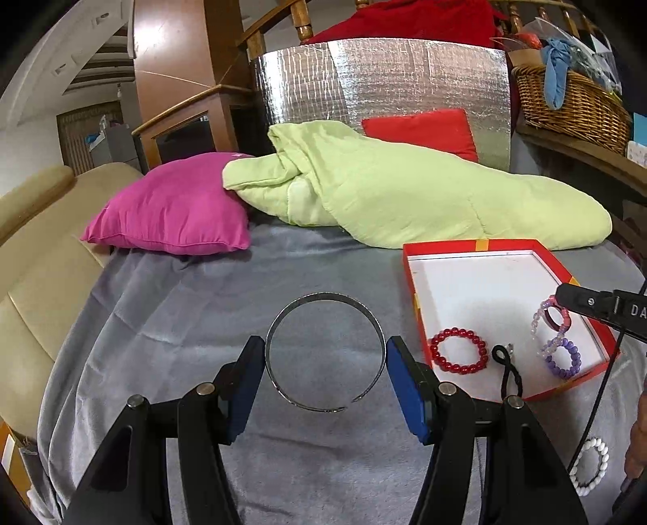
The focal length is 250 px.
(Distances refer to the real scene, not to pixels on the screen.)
* **Distance (pixel (291, 412), pixel (222, 226)):** 343mm
* **pixel (275, 411) camera depth:** 217mm
* **pixel (275, 411)–pixel (475, 218) distance:** 415mm
* **more remote of pixel (475, 218) and pixel (222, 226):** pixel (222, 226)
* **farthest of pixel (507, 282) and pixel (290, 433):** pixel (507, 282)
* **distance from camera to pixel (212, 272):** 471mm
* **3D distance between pixel (290, 433) and pixel (212, 272):** 370mm
* **pixel (291, 412) distance from viewpoint:** 215mm
